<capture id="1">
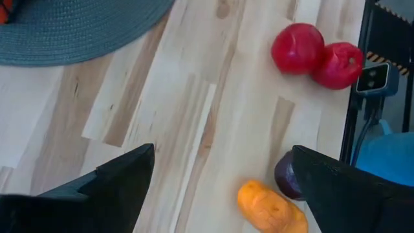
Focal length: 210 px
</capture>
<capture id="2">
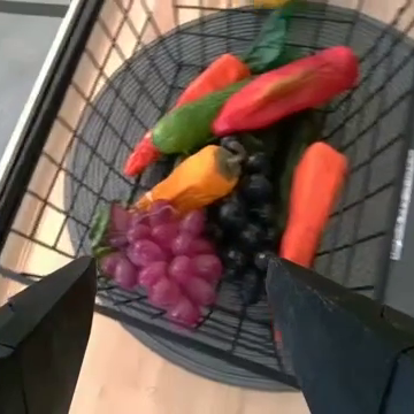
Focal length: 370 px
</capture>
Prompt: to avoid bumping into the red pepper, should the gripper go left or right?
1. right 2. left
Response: 2. left

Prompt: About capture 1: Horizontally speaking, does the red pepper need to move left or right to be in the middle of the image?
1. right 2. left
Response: 2. left

